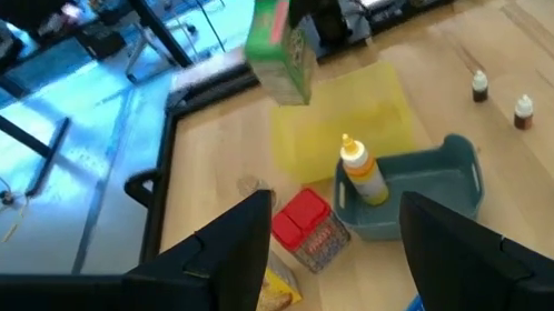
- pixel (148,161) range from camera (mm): 2281
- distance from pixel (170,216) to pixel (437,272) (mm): 565
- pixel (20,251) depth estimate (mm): 2284
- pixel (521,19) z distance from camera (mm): 515
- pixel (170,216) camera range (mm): 601
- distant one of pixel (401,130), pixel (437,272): pixel (401,130)
